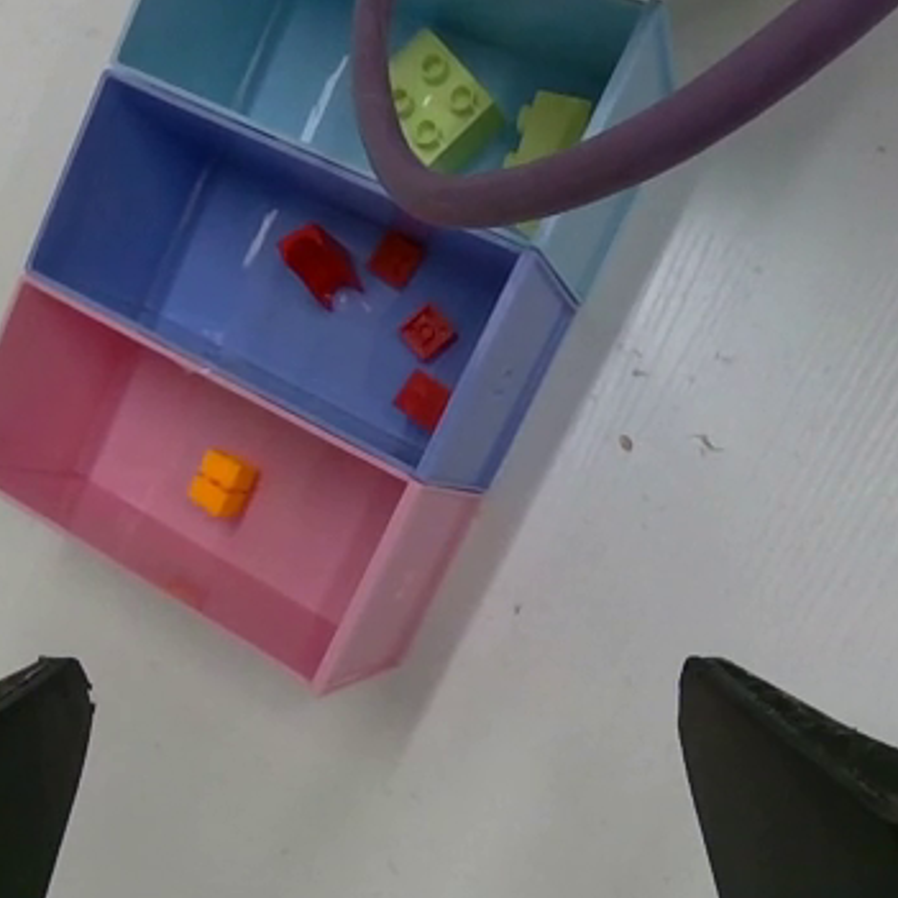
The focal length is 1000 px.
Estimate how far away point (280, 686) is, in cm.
39.6
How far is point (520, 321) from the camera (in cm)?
30.3
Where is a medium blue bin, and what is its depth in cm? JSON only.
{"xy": [177, 200], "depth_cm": 39.1}
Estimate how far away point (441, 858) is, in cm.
37.6
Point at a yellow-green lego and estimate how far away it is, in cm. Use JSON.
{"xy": [449, 116], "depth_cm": 34.4}
